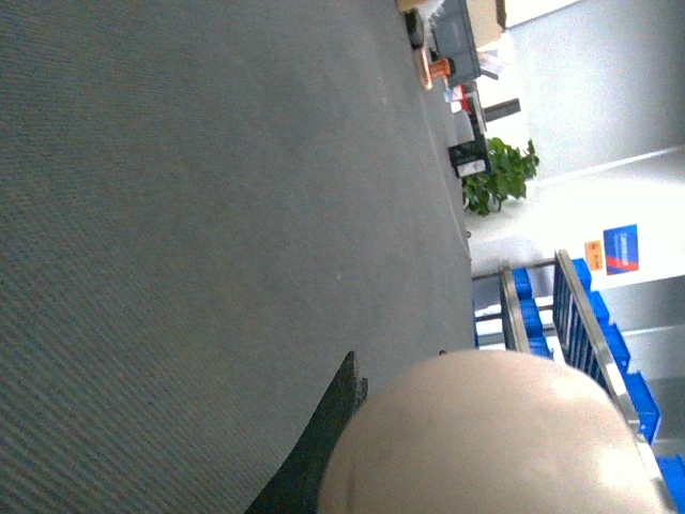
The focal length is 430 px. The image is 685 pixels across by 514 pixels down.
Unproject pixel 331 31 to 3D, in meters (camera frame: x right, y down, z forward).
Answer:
(-0.022, -0.241, 0.439)

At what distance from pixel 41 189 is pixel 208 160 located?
86mm

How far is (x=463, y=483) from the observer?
64mm

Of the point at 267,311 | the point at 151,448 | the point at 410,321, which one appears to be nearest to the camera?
the point at 151,448

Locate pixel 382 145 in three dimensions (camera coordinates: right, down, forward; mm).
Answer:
(39, -156, 555)

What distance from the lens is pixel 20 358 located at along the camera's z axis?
0.364 ft

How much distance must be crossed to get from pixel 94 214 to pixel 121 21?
83mm

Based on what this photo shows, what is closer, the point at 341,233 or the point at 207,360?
the point at 207,360

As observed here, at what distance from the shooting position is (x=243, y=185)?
8.96 inches

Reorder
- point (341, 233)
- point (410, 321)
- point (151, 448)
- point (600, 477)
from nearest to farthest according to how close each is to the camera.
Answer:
point (600, 477) < point (151, 448) < point (341, 233) < point (410, 321)

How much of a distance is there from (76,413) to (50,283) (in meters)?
0.04

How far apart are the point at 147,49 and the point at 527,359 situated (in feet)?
0.61

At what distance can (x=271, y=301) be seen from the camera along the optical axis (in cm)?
23.0

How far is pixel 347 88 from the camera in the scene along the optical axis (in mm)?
453

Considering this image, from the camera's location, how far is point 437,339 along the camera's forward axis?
655 mm

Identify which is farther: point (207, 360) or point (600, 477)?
point (207, 360)

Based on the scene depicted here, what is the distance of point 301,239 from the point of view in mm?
280

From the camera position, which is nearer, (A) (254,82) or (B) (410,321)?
(A) (254,82)

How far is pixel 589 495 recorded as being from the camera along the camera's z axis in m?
0.06

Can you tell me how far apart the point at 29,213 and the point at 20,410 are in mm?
53

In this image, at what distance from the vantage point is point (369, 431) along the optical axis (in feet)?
0.26

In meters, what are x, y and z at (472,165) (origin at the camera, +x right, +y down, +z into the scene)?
(0.490, -0.412, 1.756)

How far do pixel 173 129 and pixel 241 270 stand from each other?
0.07 m
